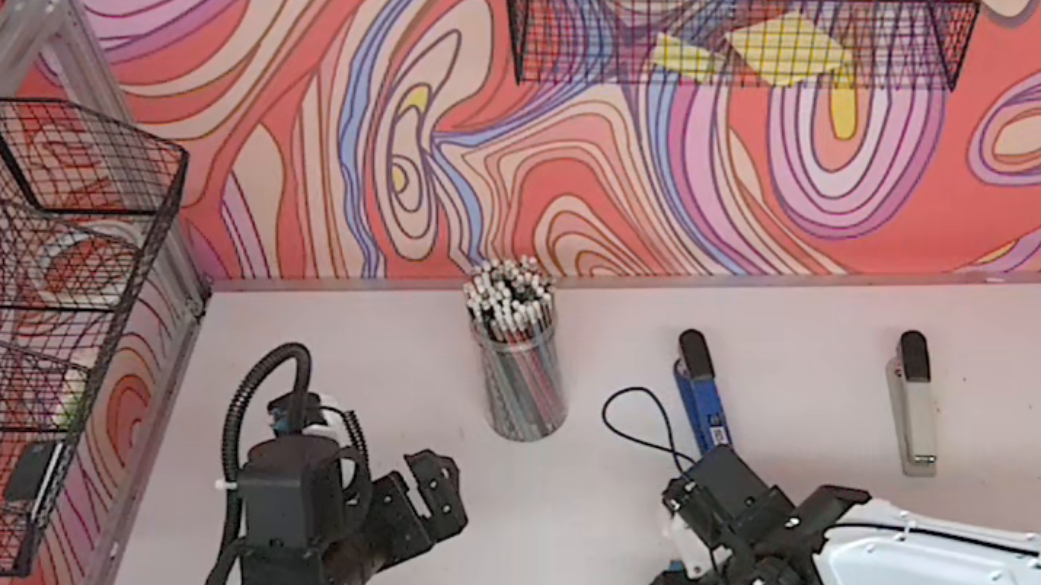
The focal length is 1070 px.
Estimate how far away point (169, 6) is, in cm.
100.1
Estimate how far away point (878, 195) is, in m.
1.19
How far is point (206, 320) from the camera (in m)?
1.22
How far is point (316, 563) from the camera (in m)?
0.66
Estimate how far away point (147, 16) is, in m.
1.00
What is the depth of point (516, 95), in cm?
109.6
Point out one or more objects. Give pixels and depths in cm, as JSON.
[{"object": "metal mesh pencil cup", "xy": [513, 304], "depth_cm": 95.6}, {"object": "yellow sticky notes", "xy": [792, 51], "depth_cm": 92.9}]
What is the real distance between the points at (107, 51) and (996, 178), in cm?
92.0
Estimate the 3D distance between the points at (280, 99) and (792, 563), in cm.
73.8
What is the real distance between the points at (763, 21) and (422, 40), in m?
0.34
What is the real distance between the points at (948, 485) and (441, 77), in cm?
65.5
